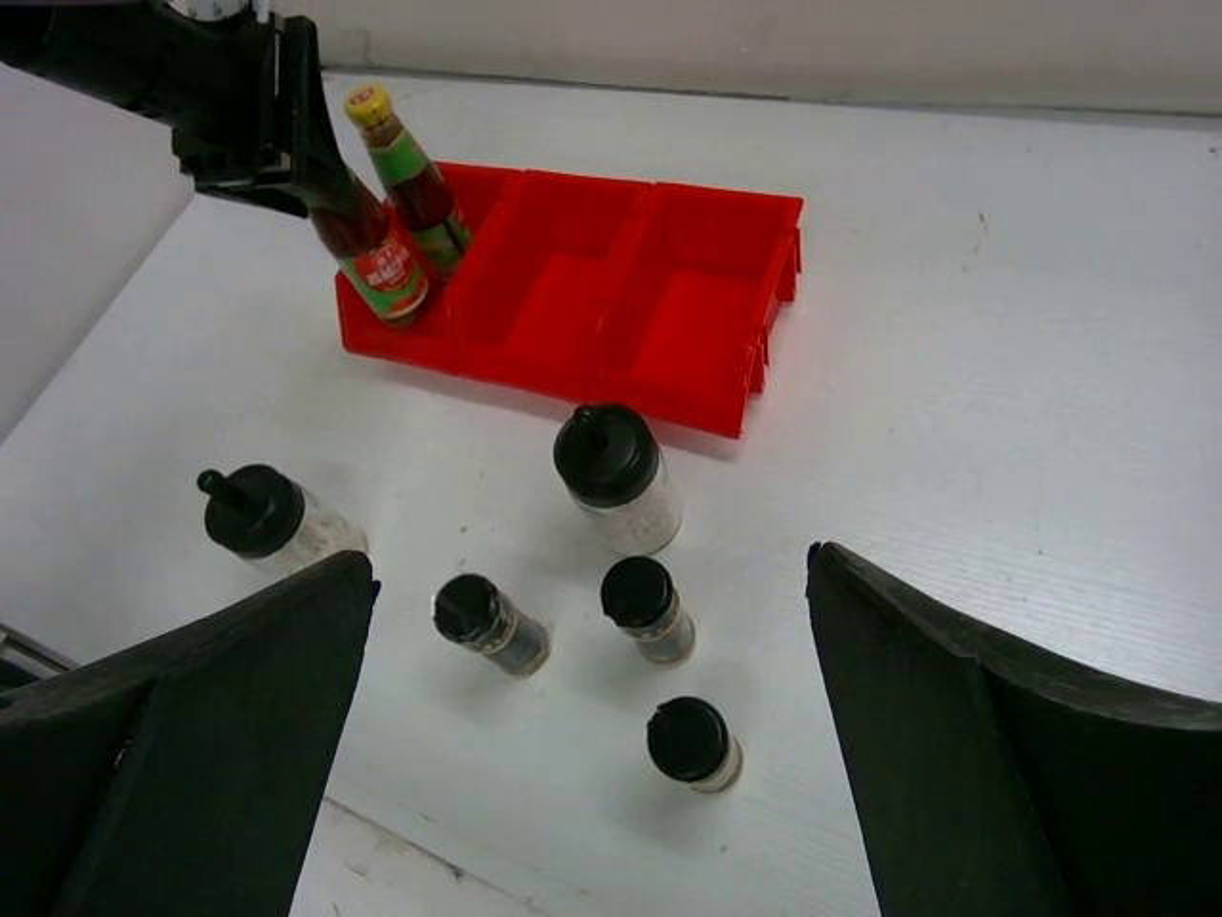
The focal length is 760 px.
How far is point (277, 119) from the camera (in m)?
0.442
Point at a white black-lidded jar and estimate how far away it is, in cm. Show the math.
Pixel: (608, 459)
Edges: (575, 501), (662, 457)
Span in pixels = √((662 - 575)² + (501 - 457)²) = 97 px
Real span ≈ 5.9 cm
Depth = focal length · real span / span in pixels = 760 · 5.9 / 97 = 46.2 cm
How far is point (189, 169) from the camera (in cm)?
45.2
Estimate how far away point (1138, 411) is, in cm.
50.0
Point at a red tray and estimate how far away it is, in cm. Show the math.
Pixel: (634, 295)
Edges: (541, 392), (589, 178)
Span in pixels = √((589 - 541)² + (392 - 178)²) = 219 px
Real span ≈ 18.0 cm
Depth = focal length · real span / span in pixels = 760 · 18.0 / 219 = 62.5 cm
